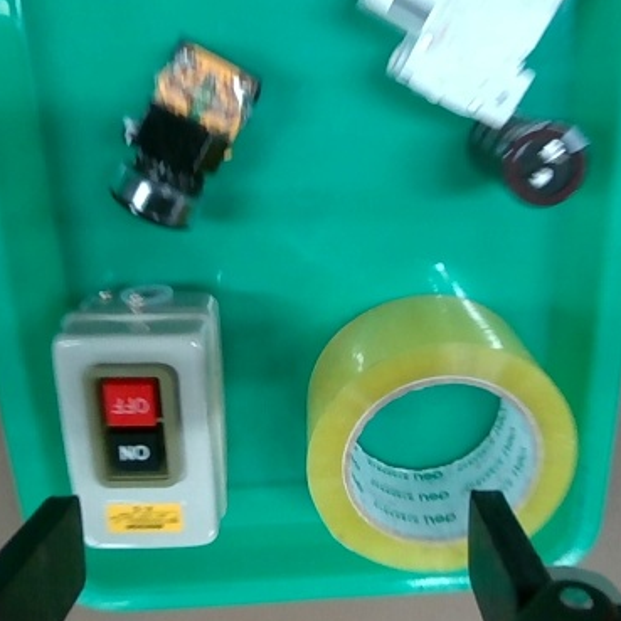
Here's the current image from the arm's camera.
Which side of the image, left or right, is nearer to the switch box near (137, 354)?
Answer:
left
Taking the tape near (391, 505) as zero, is the gripper's sideways error toward the camera's left or right?
Answer:
left
